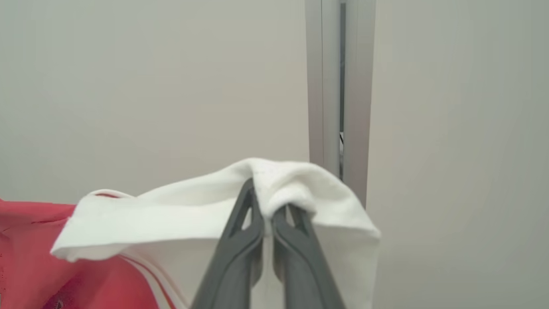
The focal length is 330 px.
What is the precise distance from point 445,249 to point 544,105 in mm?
198

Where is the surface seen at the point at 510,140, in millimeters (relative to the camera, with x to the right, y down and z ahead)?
(256, -15, 356)

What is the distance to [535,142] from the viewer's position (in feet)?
1.137

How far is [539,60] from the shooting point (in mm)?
326

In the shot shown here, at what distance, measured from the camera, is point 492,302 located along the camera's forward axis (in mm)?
405

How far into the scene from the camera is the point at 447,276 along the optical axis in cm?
42.3

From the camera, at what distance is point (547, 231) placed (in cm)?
36.1

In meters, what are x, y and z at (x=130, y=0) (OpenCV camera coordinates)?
(-0.188, -0.200, 0.418)

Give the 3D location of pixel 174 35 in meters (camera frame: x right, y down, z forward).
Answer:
(-0.128, -0.152, 0.414)

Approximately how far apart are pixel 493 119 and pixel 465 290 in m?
0.219

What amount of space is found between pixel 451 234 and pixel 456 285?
0.235ft

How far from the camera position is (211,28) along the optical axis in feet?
1.287

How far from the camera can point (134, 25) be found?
42.9cm

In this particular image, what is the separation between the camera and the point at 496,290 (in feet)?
1.309

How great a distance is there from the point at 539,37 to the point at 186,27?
0.381 meters

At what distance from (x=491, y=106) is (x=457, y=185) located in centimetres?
9.6

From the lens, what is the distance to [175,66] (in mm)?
429
